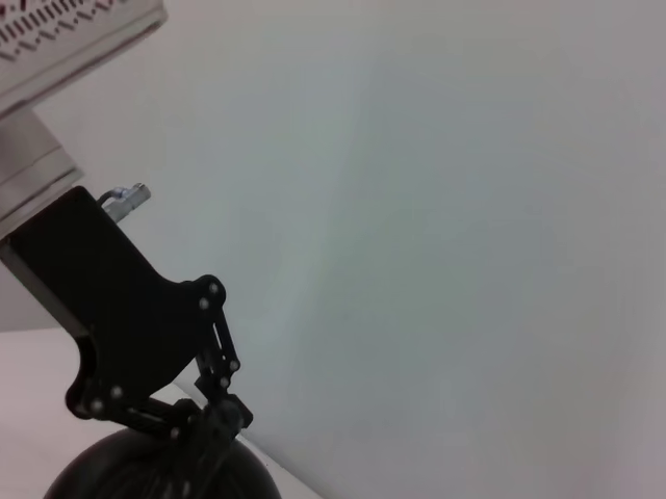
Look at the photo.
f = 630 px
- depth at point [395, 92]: 46.5 centimetres
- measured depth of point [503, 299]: 41.9 centimetres
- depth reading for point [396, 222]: 47.5 centimetres
